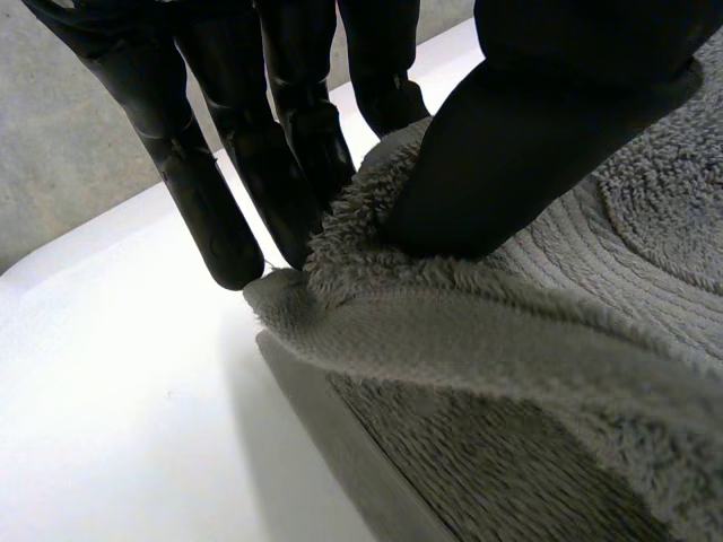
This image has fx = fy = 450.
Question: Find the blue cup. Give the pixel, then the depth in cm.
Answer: There isn't a blue cup in this view.

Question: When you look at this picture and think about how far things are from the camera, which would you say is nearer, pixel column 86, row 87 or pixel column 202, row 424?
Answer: Pixel column 202, row 424

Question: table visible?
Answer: Yes

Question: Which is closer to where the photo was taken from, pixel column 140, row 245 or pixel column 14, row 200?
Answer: Pixel column 140, row 245

